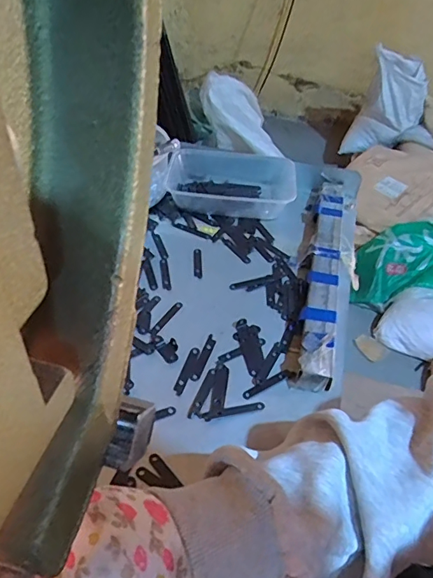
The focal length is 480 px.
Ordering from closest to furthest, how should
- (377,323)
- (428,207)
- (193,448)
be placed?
(193,448) < (377,323) < (428,207)

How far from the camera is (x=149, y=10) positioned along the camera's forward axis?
0.126m

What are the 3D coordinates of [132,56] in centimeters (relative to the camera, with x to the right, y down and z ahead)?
(-2.2, -6.1, 12.8)

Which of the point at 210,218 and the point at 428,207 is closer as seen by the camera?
the point at 210,218

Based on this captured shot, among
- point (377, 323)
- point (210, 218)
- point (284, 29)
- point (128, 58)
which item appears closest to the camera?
point (128, 58)

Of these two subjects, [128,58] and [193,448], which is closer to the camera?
[128,58]

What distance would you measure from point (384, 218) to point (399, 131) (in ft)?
1.898

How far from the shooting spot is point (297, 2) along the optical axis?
2424 millimetres

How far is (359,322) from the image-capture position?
5.530 ft

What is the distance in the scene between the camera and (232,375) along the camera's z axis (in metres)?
0.426

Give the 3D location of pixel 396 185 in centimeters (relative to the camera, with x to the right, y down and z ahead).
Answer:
(71.6, -41.3, 193.6)

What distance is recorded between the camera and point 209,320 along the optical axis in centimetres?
47.3

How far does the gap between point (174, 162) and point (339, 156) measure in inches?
77.54

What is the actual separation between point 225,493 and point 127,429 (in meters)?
0.135

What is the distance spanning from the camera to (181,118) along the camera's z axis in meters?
1.767

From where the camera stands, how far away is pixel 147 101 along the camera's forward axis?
136 millimetres

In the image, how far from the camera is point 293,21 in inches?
97.93

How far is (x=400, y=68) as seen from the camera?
2.098 meters

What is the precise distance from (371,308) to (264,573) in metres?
1.542

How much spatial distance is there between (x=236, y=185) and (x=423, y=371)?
109.0 cm

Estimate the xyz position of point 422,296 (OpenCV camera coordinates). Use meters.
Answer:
(0.688, 0.023, 1.618)

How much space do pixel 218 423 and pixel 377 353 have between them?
1287mm

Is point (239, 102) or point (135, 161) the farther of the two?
point (239, 102)
